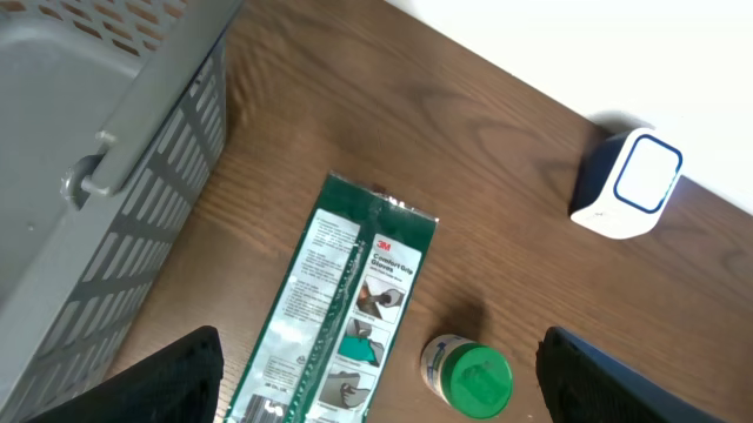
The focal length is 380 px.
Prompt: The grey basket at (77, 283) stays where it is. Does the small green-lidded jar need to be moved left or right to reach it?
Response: left

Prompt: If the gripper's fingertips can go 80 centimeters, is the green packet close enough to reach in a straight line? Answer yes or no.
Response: yes

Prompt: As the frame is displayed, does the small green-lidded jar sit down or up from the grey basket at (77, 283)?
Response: down

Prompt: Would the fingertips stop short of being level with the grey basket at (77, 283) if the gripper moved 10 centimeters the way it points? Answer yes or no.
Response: no

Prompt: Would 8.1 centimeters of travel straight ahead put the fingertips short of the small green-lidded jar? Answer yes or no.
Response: yes

